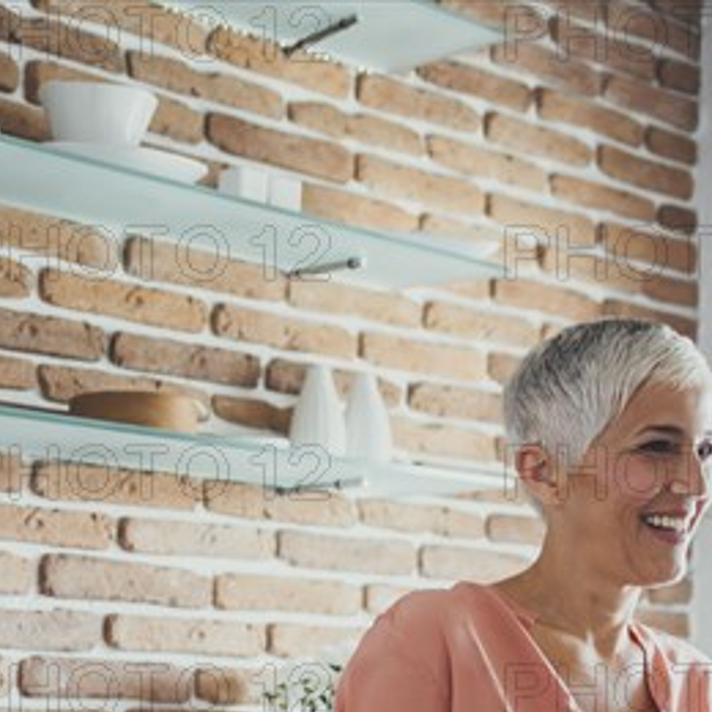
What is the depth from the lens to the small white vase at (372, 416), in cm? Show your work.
Edge pixels: (363, 369), (371, 463)
True size across the view ~ 14.4 cm
Apparent size = sqrt((371 - 363)**2 + (463 - 369)**2) = 94 px
Focal length ~ 1800 px
Depth = focal length * true size / apparent size = 1800 * 14.4 / 94 = 275.7 cm
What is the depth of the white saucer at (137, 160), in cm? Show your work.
Edge pixels: (53, 140), (204, 178)
True size across the view ~ 20.8 cm
Apparent size = sqrt((204 - 53)**2 + (178 - 140)**2) = 156 px
Depth = focal length * true size / apparent size = 1800 * 20.8 / 156 = 240.0 cm
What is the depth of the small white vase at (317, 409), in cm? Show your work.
Edge pixels: (317, 363), (317, 450)
True size across the view ~ 13.3 cm
Apparent size = 450 - 363 = 87 px
Depth = focal length * true size / apparent size = 1800 * 13.3 / 87 = 275.2 cm
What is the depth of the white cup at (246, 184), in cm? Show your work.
Edge pixels: (218, 175), (269, 186)
True size across the view ~ 7.5 cm
Apparent size = sqrt((269 - 218)**2 + (186 - 175)**2) = 52 px
Depth = focal length * true size / apparent size = 1800 * 7.5 / 52 = 259.6 cm
